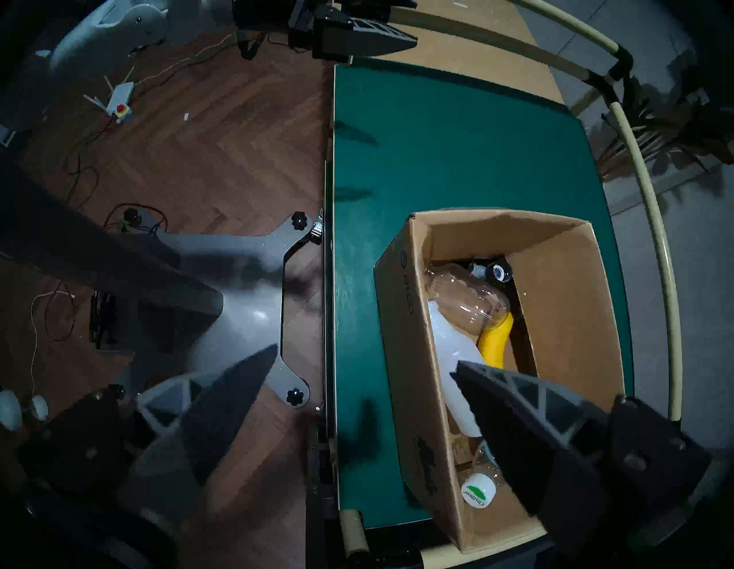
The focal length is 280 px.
Now determine: point (572, 333) or point (130, 344), which is farther from the camera?
Answer:
Point (130, 344).
Give me the range from the camera to point (540, 285). Answer in cm. No need to be exact.
Answer:
About 35 cm.
Give me the direct distance from point (617, 392) to point (572, 333). Answer in cm. No need to be exact.
Answer:
About 9 cm.
quick q: point (617, 392) under 17 cm from the cam? True or false?
Answer:
False.
How far does point (325, 139) lie from the point of view of this shot, in cm? No need to be exact.
Answer:
About 134 cm.
Guess how far point (327, 131) is from the lens. Answer in cm. No need to be exact.
Answer:
About 135 cm.
How far apart are point (130, 344) and point (327, 131) in real space, point to point, in cm? No need to be exact.
Answer:
About 123 cm.
From the camera, how far is point (263, 157), in cm? No need to be exact.
Answer:
About 126 cm.
